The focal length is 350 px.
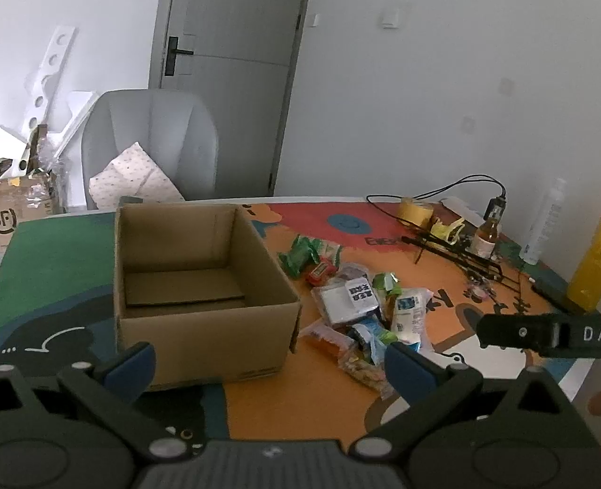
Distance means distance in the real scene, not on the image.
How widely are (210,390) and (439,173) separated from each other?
44.73 inches

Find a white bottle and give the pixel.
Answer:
(546,224)

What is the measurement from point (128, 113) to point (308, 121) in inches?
45.60

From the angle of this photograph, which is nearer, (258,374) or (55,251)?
(258,374)

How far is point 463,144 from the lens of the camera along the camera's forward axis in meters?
1.082

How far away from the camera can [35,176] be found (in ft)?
4.404

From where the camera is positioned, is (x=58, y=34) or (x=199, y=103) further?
(x=58, y=34)

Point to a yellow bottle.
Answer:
[600, 262]

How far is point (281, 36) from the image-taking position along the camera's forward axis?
74.59 inches

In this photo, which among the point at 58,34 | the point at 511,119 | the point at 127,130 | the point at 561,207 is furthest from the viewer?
the point at 58,34

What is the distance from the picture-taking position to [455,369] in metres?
0.093

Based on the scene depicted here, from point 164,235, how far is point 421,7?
1350 millimetres

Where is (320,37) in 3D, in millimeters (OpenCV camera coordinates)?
(135, -1187, 1759)

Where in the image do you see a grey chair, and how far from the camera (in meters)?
(152, 149), 1.110 meters

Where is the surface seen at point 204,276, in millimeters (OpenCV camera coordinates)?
(-128, 42, 455)

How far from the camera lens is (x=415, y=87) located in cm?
123.2

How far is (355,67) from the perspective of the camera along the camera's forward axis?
1536 millimetres

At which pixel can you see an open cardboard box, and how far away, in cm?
(200, 286), 43.4 cm

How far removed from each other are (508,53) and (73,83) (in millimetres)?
1992

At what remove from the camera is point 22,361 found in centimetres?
26.3

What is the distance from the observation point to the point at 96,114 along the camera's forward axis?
3.115ft
